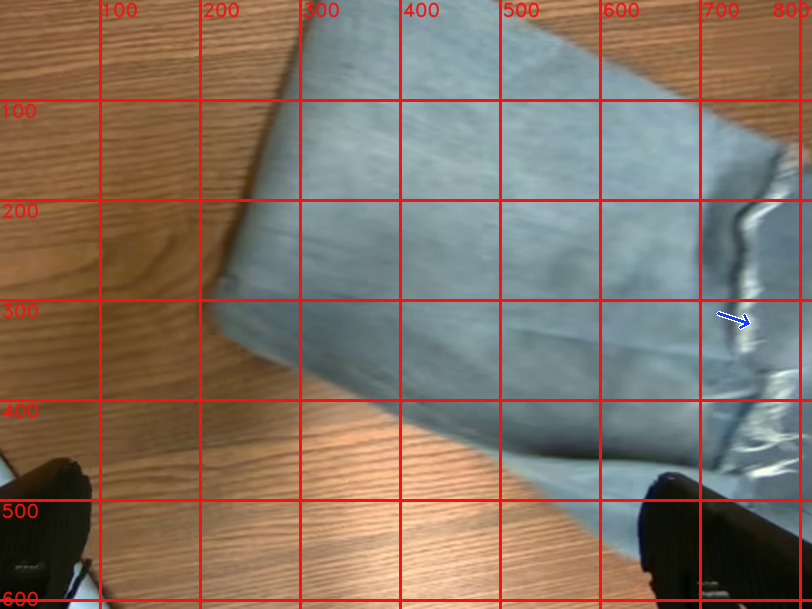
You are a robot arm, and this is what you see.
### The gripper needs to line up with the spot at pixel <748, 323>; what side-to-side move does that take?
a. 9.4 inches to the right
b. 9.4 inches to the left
a

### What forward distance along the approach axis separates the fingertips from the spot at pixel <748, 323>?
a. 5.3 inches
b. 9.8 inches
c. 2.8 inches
b

